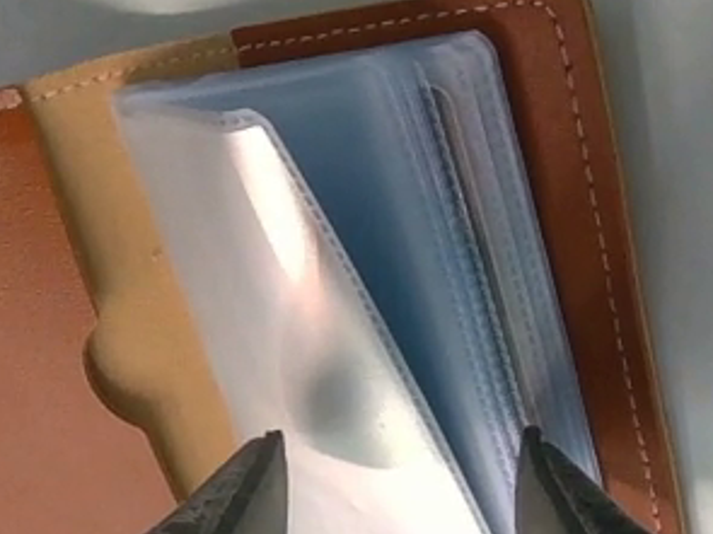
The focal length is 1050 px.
Which sits closer to the camera, pixel (380, 264) or pixel (66, 158), in this frame?
Answer: Going with pixel (380, 264).
What's the z-distance of pixel (465, 192) from the camera (centimetres)?
Answer: Close to 13.6 centimeters.
Farther one, pixel (436, 380) or pixel (44, 349)?
Answer: Pixel (44, 349) is further away.
Which would the camera see as farther away: pixel (102, 187) or pixel (373, 85)?
Answer: The more distant is pixel (102, 187).
Tell me the distance between pixel (102, 187) and pixel (373, 85). Measure in centimetres.
Answer: 6.2 centimeters
